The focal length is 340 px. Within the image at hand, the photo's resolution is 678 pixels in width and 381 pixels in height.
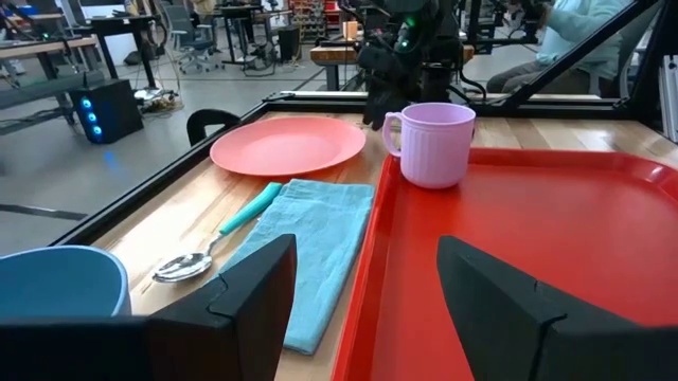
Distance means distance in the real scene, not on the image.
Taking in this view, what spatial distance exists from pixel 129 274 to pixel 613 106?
835 mm

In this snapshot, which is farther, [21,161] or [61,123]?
[61,123]

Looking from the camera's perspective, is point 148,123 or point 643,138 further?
point 148,123

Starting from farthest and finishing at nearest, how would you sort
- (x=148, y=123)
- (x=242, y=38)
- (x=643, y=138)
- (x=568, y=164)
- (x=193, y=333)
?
(x=242, y=38), (x=148, y=123), (x=643, y=138), (x=568, y=164), (x=193, y=333)

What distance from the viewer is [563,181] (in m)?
0.44

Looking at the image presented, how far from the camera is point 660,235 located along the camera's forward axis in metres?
0.34

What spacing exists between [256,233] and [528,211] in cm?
30.2

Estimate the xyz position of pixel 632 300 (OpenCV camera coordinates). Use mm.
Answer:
(232, 85, 269)

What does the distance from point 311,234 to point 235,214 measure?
0.11 meters

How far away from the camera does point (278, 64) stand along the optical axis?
203.71 inches

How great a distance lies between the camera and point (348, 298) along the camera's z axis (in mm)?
289

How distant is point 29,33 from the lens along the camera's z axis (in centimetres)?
307.5

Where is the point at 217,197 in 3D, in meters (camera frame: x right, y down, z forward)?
(-0.158, 0.005, 0.439)

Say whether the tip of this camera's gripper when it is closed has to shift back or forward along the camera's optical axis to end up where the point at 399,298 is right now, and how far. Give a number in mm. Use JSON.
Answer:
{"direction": "forward", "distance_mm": 175}

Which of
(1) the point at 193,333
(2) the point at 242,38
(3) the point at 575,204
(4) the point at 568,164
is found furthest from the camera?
(2) the point at 242,38

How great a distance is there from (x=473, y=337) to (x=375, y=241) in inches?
9.43

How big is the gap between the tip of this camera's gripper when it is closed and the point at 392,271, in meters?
0.21

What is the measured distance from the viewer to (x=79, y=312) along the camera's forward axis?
0.26 meters

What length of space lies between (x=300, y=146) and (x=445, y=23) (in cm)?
33.8

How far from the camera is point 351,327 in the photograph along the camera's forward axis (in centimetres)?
24.0

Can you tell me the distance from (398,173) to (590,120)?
451 millimetres

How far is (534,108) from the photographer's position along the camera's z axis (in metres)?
0.67

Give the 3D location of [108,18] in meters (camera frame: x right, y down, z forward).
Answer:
(-2.339, -1.761, 3.407)

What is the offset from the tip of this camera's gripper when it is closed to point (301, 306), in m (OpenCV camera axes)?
(-0.042, 0.072, 0.168)

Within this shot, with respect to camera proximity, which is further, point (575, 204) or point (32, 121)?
point (32, 121)

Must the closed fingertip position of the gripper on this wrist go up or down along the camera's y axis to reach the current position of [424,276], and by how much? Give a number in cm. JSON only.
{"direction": "down", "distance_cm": 5.5}

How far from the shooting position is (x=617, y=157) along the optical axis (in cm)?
45.0
